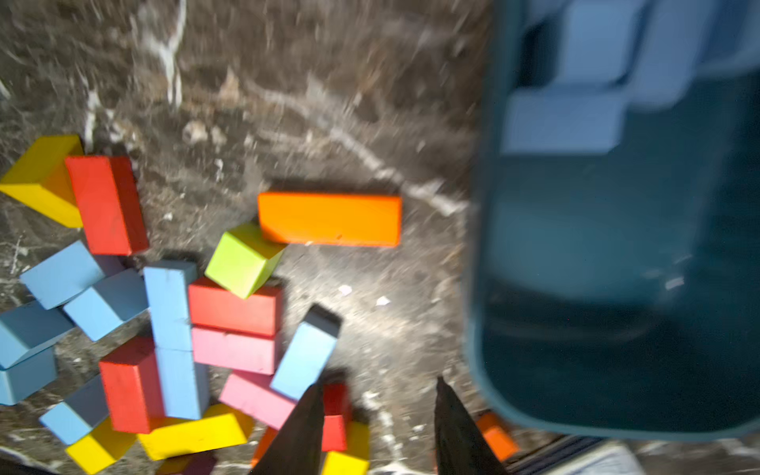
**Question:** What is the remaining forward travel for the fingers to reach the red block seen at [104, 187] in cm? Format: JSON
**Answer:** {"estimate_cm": 10.1}

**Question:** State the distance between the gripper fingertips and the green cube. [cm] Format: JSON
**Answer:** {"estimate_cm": 10.9}

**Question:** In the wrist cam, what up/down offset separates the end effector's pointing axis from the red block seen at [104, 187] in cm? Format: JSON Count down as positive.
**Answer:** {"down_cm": -4.3}

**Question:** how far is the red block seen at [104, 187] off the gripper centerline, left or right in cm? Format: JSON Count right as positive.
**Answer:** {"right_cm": -17.3}

